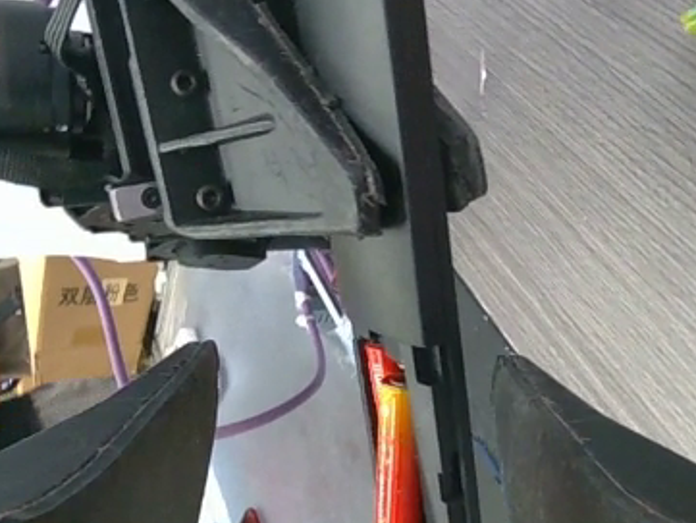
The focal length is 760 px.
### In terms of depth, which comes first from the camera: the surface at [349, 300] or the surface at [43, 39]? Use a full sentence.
Of the surface at [349, 300] and the surface at [43, 39], the lower depth value goes to the surface at [349, 300].

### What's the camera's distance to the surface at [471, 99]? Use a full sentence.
The distance from the camera to the surface at [471, 99] is 406 millimeters.

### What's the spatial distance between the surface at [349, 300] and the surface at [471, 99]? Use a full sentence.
The distance separating the surface at [349, 300] and the surface at [471, 99] is roughly 264 millimeters.

